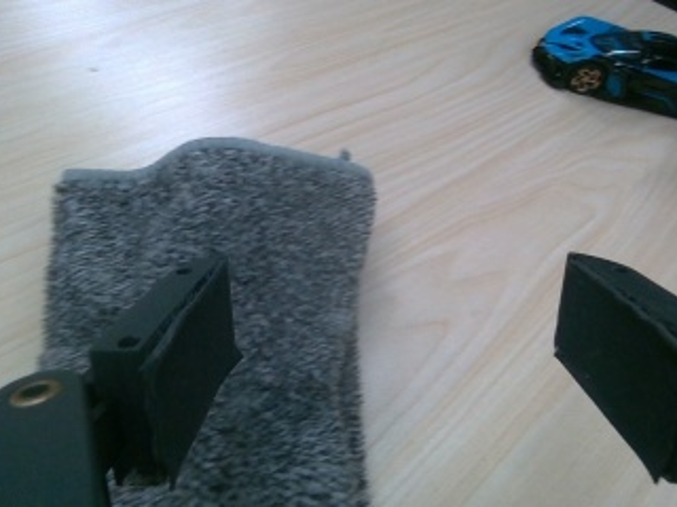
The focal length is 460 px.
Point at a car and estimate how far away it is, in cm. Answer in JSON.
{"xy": [642, 68], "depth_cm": 29.2}
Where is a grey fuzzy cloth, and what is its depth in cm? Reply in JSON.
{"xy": [250, 199], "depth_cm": 15.7}
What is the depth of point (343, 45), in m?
0.305
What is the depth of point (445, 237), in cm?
21.4
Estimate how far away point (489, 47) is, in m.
0.331
